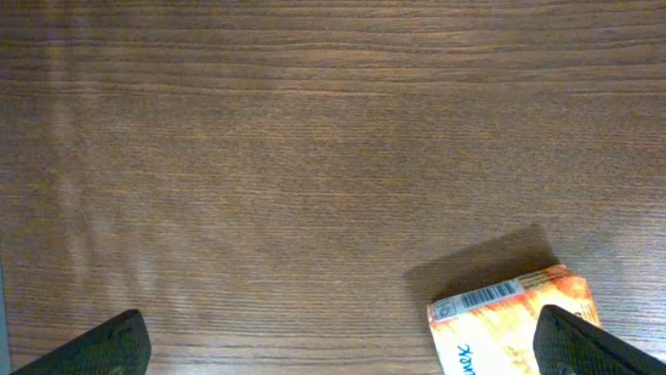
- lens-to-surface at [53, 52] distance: 0.232 metres
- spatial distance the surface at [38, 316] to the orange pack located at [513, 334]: 0.282 metres
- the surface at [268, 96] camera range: 0.216 metres
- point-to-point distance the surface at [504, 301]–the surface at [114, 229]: 0.221 metres
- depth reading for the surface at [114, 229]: 0.238 metres
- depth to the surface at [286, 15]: 0.210 metres
